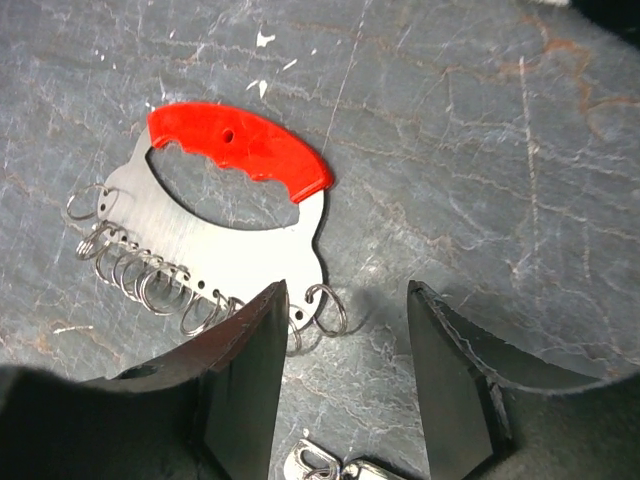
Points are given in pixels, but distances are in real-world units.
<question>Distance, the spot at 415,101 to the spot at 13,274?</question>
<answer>~26.9 centimeters</answer>
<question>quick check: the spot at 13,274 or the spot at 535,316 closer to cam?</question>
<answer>The spot at 535,316</answer>
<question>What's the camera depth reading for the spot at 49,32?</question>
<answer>~29.8 centimeters</answer>
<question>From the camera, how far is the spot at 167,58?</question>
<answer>~24.3 centimeters</answer>
